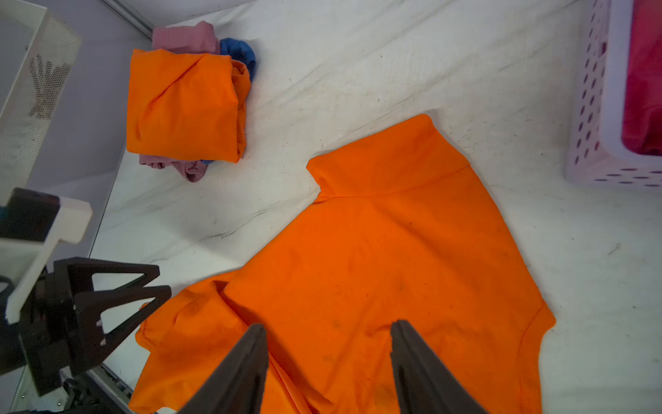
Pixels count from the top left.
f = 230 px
is point [357, 314] nearer to camera compared to the blue t-shirt at [238, 54]
A: No
B: Yes
=> B
I want to know how far point [505, 120] is from the camera.
A: 21 inches
B: 10 inches
=> B
Say the depth of point [468, 35].
A: 11 inches
B: 17 inches
C: 26 inches
=> A
The blue t-shirt at [238, 54] is how far from point [156, 81]?
A: 9 inches
B: 3 inches
C: 6 inches
D: 16 inches
=> C
